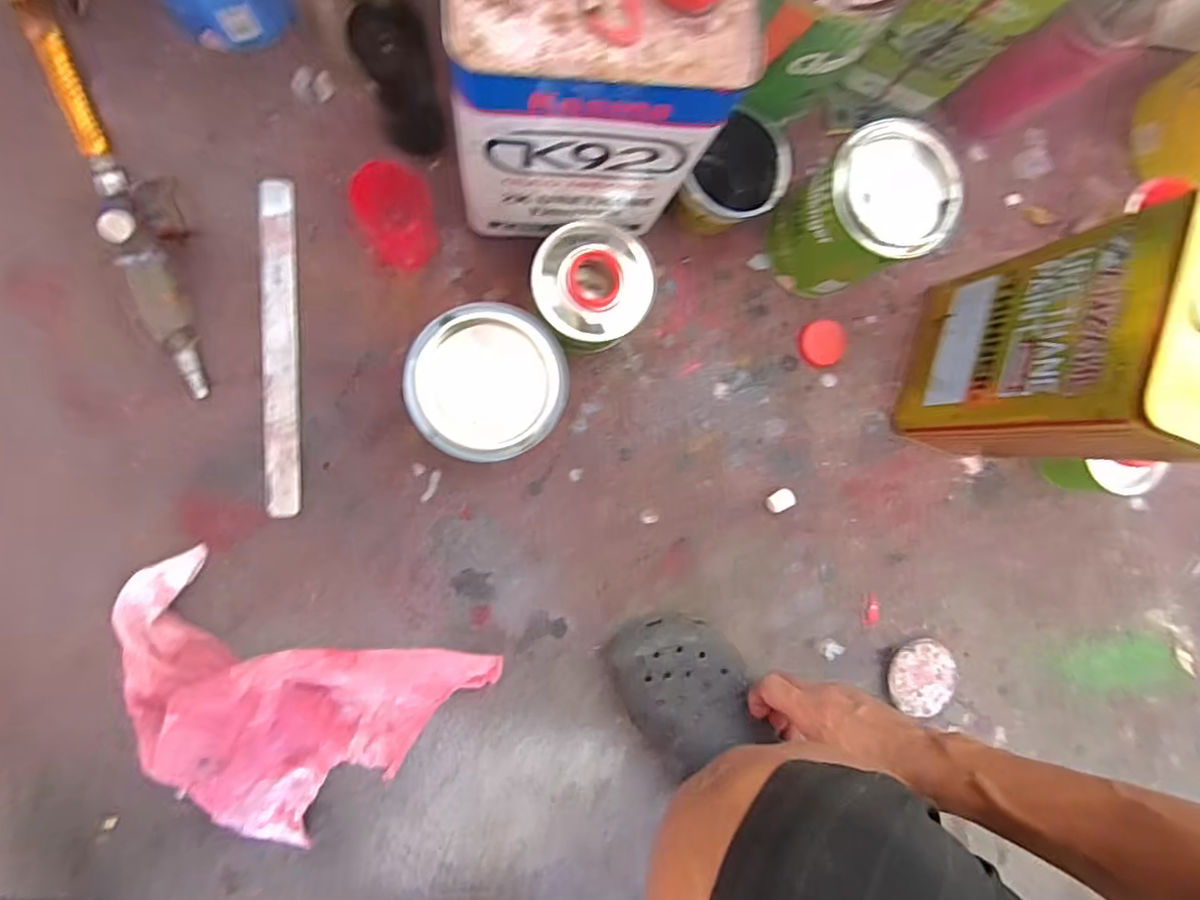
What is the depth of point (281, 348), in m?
0.506
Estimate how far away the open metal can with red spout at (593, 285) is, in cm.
51.5
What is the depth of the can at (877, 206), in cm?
52.6
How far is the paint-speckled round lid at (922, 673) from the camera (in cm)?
60.3
